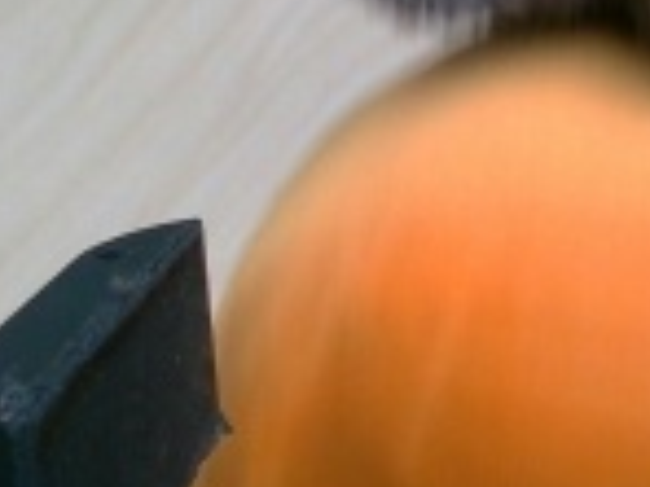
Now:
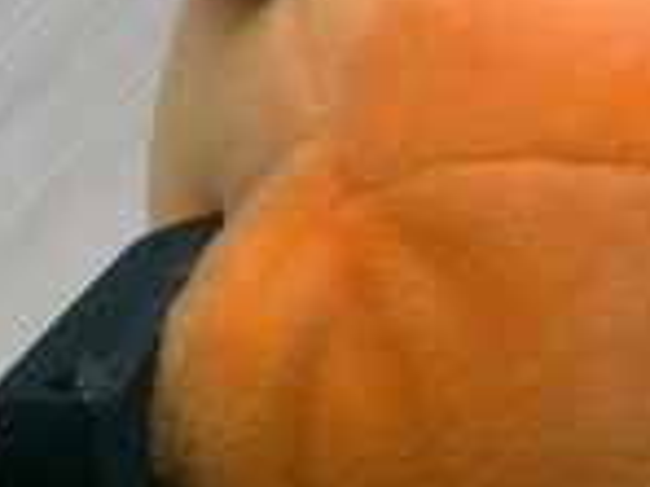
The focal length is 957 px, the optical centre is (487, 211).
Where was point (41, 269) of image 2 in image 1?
hidden
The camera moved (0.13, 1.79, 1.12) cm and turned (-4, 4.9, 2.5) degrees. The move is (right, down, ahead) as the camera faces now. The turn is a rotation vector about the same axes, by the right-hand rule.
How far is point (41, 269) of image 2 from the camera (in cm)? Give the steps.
Same point in image 1: hidden, so can't triangulate
Depth: about 20.2 cm
